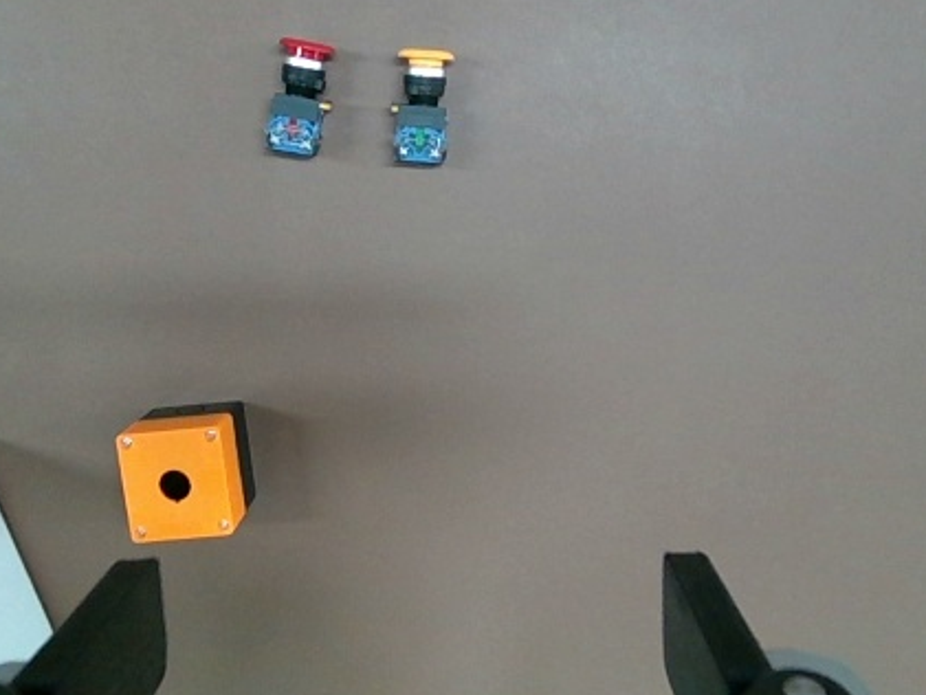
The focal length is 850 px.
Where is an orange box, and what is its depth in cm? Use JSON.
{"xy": [183, 460], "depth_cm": 57.2}
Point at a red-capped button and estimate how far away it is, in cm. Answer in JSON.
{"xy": [311, 49], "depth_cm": 57.4}
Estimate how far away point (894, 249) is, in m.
0.614
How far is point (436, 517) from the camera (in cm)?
64.3
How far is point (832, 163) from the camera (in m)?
0.607
